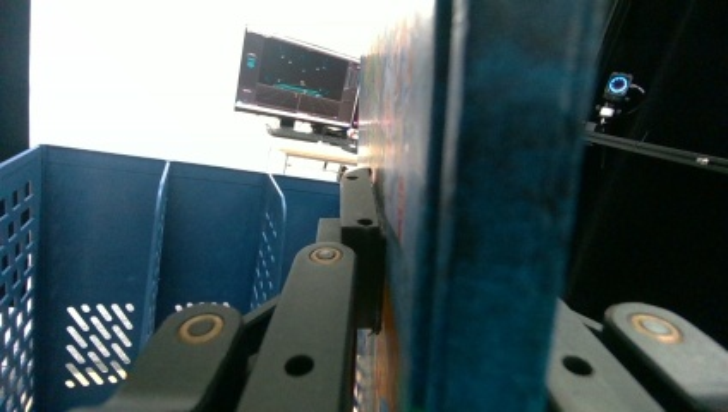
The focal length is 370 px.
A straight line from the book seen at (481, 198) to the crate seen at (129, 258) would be 14 inches long.
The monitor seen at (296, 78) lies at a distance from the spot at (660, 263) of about 63 inches.
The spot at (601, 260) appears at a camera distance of 56 inches.
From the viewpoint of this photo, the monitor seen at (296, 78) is 67 inches away.
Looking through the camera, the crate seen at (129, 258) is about 12 inches away.
